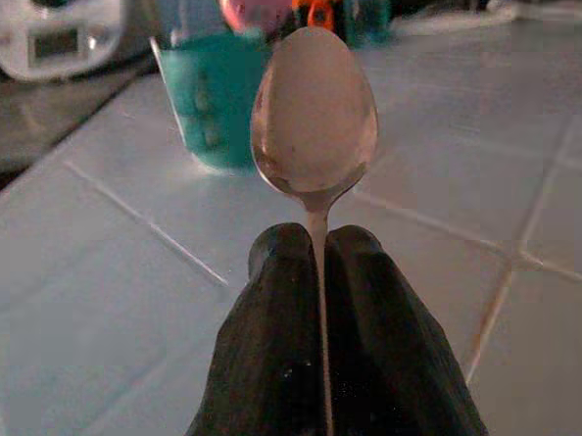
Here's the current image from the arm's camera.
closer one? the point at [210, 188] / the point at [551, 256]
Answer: The point at [551, 256]
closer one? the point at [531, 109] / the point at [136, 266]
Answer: The point at [136, 266]
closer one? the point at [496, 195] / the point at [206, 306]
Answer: The point at [206, 306]
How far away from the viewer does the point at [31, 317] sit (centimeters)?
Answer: 20.4 cm
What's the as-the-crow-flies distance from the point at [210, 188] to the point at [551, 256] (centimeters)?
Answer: 21.9 cm
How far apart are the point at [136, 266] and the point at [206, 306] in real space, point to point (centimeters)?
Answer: 6.3 cm
